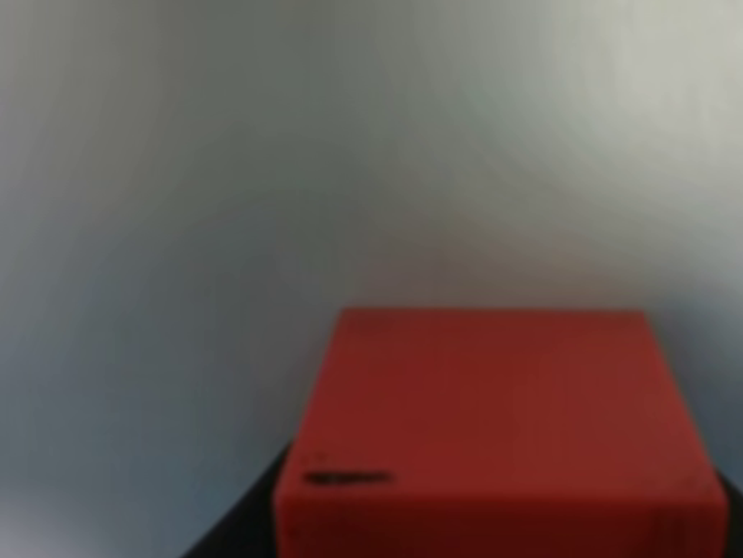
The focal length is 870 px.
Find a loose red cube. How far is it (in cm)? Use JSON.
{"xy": [496, 456], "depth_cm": 8.5}
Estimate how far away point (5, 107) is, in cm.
10.7
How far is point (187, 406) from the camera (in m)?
0.123
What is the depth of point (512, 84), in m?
0.108
